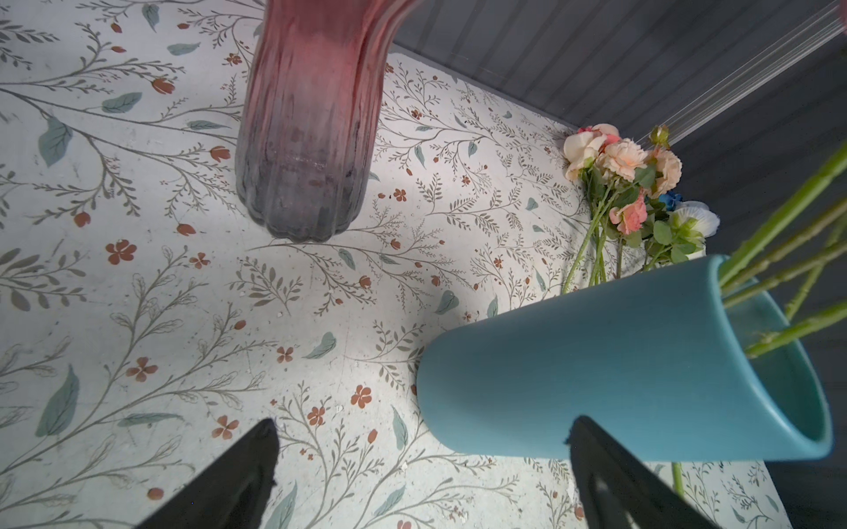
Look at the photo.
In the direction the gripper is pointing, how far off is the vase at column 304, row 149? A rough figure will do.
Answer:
It's 13 cm.
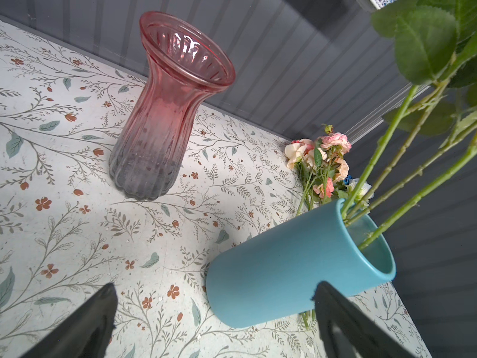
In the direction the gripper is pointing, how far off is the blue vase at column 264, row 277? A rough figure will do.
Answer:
It's 8 cm.
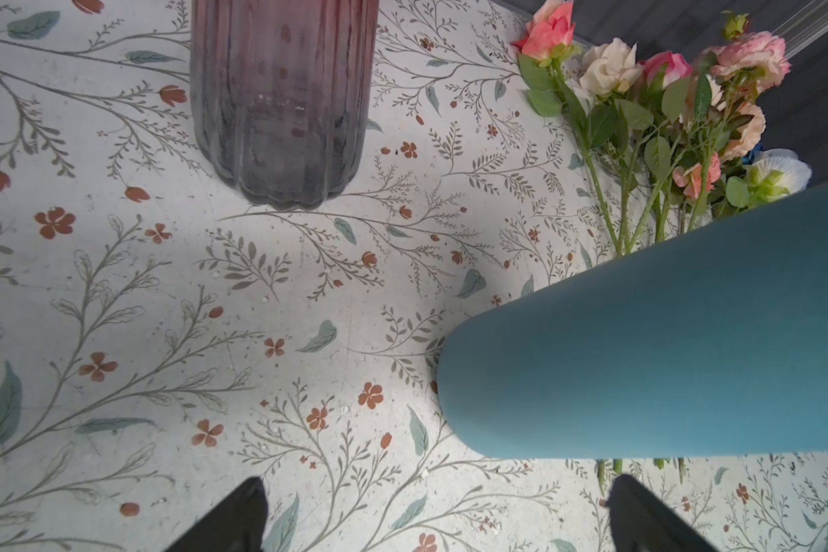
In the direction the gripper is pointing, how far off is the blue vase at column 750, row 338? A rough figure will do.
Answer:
It's 2 cm.
